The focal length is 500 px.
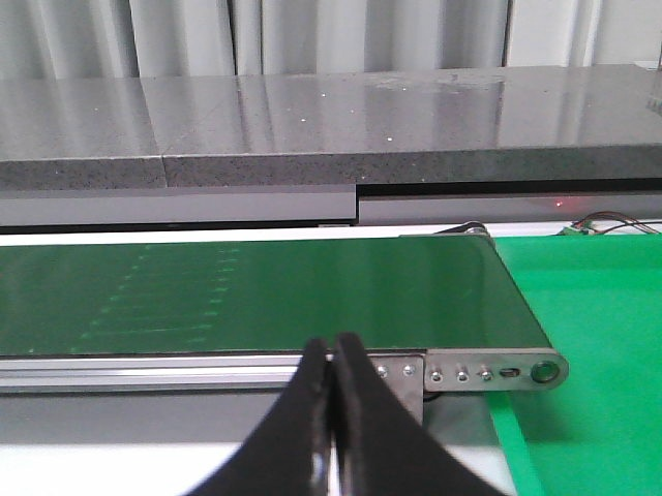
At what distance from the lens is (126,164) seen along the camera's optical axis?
0.574m

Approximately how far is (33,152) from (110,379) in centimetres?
39.8

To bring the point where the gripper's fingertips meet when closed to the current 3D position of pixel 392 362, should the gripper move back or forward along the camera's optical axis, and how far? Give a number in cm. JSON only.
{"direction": "forward", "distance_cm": 17.8}

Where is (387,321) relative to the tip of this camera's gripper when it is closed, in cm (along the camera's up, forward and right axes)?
(-2.2, 20.4, 3.3)

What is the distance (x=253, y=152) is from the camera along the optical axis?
571 millimetres

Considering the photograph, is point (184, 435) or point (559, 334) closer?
point (184, 435)

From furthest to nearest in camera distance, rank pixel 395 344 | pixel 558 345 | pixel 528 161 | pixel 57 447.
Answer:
pixel 528 161
pixel 558 345
pixel 57 447
pixel 395 344

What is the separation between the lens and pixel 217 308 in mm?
342

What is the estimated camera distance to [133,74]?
103.1cm

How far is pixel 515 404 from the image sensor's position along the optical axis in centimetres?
33.9

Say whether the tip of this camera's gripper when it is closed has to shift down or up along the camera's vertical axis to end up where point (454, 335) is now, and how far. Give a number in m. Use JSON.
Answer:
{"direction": "down", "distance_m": 0.027}

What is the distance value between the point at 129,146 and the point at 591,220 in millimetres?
537

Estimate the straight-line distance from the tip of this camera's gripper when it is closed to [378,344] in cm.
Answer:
18.9

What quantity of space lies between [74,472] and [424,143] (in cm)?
45.3

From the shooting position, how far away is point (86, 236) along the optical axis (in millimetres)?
592

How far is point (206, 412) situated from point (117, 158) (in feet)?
1.112

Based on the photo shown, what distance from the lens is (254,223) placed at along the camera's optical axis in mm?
617

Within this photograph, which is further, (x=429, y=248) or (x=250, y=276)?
(x=429, y=248)

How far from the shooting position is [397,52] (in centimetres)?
100.7

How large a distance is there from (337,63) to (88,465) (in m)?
0.834

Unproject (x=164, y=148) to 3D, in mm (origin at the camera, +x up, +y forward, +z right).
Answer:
(104, 592, -198)

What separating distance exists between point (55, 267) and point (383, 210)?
13.64 inches

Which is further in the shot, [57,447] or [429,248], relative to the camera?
[429,248]

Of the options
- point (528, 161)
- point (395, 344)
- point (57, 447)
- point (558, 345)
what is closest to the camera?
point (395, 344)

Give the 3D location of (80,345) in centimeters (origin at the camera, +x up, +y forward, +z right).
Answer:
(-6.7, 31.4, -15.7)

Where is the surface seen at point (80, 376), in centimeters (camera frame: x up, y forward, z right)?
(-8.4, 30.9, -15.4)

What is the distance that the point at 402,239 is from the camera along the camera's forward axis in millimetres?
422
